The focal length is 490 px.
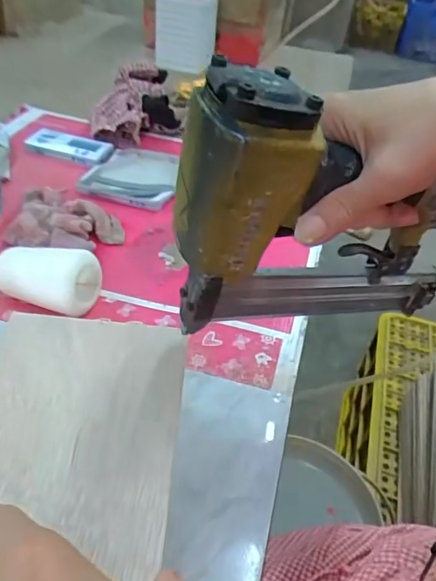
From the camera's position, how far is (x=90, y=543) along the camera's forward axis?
0.237 metres

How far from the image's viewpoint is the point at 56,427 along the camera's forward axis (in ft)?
0.923

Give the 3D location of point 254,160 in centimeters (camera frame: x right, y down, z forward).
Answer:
(1.7, -6.0, 22.8)

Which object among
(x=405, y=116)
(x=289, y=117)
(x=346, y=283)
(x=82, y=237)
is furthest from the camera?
(x=82, y=237)

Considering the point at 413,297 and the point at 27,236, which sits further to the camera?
the point at 27,236

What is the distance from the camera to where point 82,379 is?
0.309m

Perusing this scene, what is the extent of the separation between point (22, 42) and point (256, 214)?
3.671 ft

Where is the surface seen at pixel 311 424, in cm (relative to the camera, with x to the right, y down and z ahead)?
(24.5, 35.0, 127.1)

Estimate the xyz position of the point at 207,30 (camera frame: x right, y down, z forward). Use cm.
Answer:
(-2.2, -58.0, 110.9)

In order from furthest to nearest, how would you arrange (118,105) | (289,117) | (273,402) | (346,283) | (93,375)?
1. (118,105)
2. (273,402)
3. (346,283)
4. (93,375)
5. (289,117)

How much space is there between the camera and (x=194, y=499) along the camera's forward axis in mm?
351

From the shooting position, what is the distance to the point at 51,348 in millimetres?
330

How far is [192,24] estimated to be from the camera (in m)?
1.087

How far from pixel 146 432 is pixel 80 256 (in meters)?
0.254

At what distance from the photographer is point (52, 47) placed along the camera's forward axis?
1.145m

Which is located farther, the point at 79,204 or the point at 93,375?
the point at 79,204

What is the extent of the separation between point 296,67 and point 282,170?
124.3cm

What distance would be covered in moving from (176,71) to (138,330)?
972 millimetres

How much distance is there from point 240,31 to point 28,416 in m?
1.116

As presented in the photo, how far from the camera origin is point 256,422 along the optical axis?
1.338ft

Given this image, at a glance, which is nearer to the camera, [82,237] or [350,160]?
[350,160]

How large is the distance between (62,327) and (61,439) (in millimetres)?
92

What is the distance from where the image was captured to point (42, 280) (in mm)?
475
